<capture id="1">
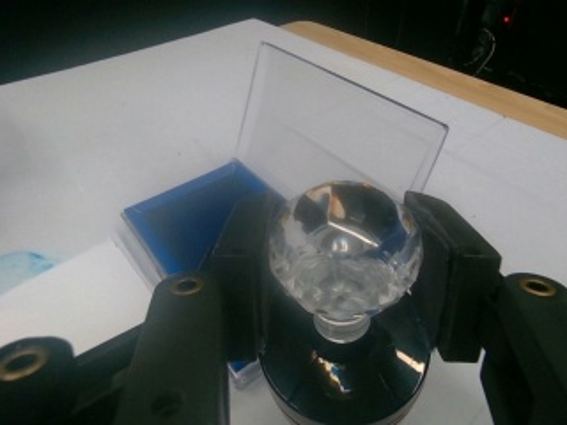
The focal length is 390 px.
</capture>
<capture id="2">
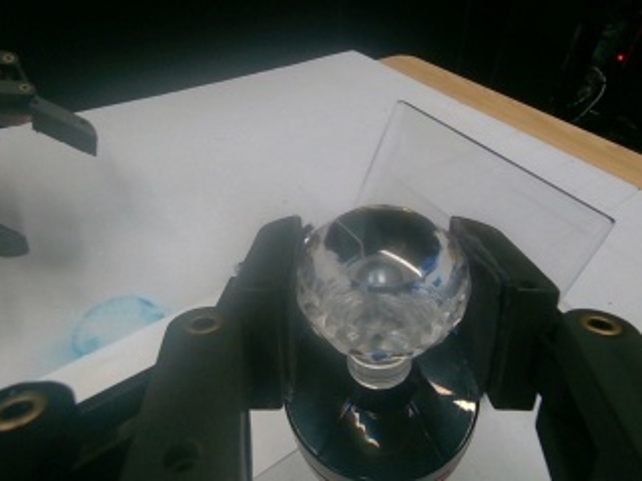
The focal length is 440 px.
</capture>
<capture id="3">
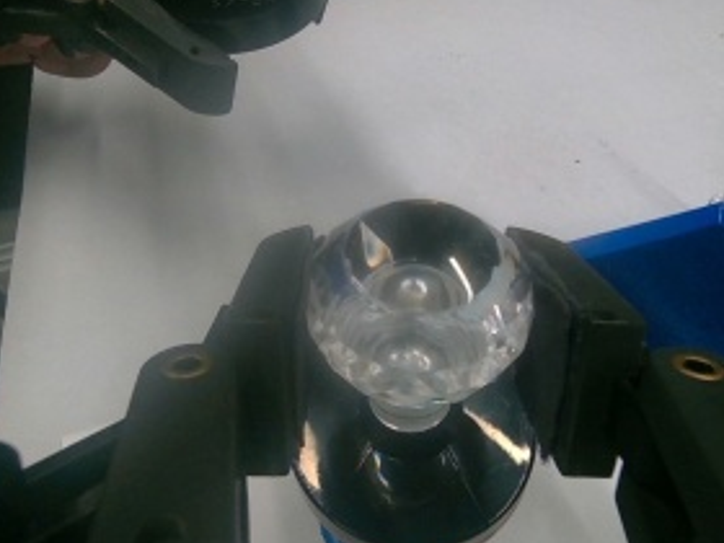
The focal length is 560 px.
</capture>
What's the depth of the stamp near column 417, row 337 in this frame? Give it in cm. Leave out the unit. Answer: 6.4
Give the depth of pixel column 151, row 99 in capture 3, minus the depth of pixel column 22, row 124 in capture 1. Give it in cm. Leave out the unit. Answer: -6.5
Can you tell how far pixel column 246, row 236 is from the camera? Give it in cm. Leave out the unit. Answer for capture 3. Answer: 22.5
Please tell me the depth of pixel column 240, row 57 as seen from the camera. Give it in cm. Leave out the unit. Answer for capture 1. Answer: 46.8
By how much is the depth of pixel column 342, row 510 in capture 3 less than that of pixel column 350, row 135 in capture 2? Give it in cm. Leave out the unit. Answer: 32.6
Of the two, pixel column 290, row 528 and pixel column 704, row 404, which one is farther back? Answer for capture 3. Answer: pixel column 290, row 528
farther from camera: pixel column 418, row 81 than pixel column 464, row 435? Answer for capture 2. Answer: Yes
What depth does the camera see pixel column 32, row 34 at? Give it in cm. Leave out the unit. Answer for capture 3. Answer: 15.8
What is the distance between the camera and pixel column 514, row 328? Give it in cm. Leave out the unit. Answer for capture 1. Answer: 6.0
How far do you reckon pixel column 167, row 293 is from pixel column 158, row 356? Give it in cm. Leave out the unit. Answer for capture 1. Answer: 1.6
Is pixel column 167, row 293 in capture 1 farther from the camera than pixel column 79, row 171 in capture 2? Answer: No
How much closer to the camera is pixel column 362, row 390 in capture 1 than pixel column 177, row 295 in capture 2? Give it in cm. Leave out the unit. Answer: 17.8
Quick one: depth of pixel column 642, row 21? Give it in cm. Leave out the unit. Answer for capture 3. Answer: 36.7
